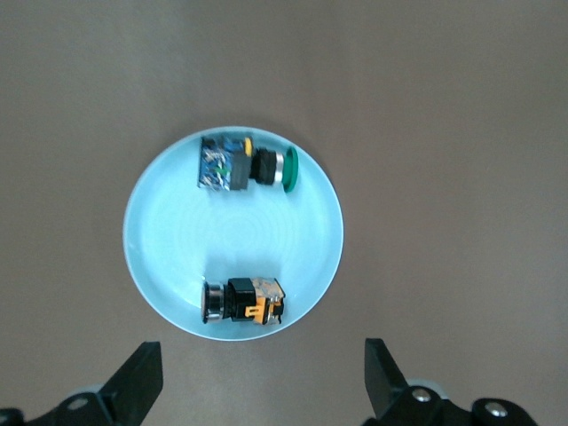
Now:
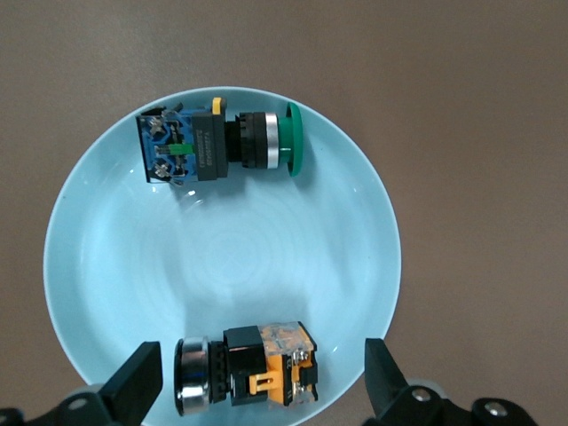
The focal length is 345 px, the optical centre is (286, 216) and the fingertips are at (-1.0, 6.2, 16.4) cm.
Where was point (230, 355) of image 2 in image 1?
[236, 294]
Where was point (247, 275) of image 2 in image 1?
[247, 246]
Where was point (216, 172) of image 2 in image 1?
[240, 186]
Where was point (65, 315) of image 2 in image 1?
[133, 258]
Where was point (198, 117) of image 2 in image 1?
[237, 156]
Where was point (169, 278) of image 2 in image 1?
[198, 242]
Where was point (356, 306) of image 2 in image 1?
[310, 273]
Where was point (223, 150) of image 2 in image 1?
[247, 174]
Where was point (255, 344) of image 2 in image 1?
[250, 290]
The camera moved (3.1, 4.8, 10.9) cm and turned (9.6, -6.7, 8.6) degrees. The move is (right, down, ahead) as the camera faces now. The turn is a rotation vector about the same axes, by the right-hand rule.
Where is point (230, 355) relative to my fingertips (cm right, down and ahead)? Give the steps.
Match in image 1: (236, 294)
Lens distortion: small
Without the rotation = (236, 294) rotated by (-9.6, 6.7, -8.6) degrees = (292, 361)
Disparity in x = 292 − 230 = 62 px
Pixels from centre = 292 − 286 = 6 px
Depth = (focal length × move right − pixels from centre × move ahead) ÷ disparity = (345 × 3.1 − 6 × 10.9) ÷ 62 = (1069.5 − 65.4) ÷ 62 = 1004.1 ÷ 62 = 16.2 cm
Right of the camera = (x − centre x) × depth ÷ focal length = (230 − 286) × 16.2 ÷ 345 = -2.6 cm
Down from the camera = (y − centre y) × depth ÷ focal length = (355 − 216) × 16.2 ÷ 345 = 6.5 cm
From the fingertips = (right, down, depth) − fingertips = (-2.6, 6.5, 16.2) − (-1.0, 6.2, 16.4) = (-1.6, 0.3, -0.2) cm
Between the fingers? yes
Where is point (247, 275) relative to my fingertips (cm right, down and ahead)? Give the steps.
Match in image 1: (247, 246)
Lens distortion: small
Without the rotation = (247, 246) rotated by (-9.6, 6.7, -8.6) degrees = (296, 308)
Disparity in x = 296 − 247 = 49 px
Pixels from centre = 296 − 286 = 10 px
Depth = (focal length × move right − pixels from centre × move ahead) ÷ disparity = (345 × 3.1 − 10 × 10.9) ÷ 49 = (1069.5 − 109) ÷ 49 = 960.5 ÷ 49 = 19.6 cm
Right of the camera = (x − centre x) × depth ÷ focal length = (247 − 286) × 19.6 ÷ 345 = -2.2 cm
Down from the camera = (y − centre y) × depth ÷ focal length = (275 − 216) × 19.6 ÷ 345 = 3.4 cm
From the fingertips = (right, down, depth) − fingertips = (-2.2, 3.4, 19.6) − (-1.0, 6.2, 16.4) = (-1.2, -2.8, 3.2) cm
Between the fingers? no
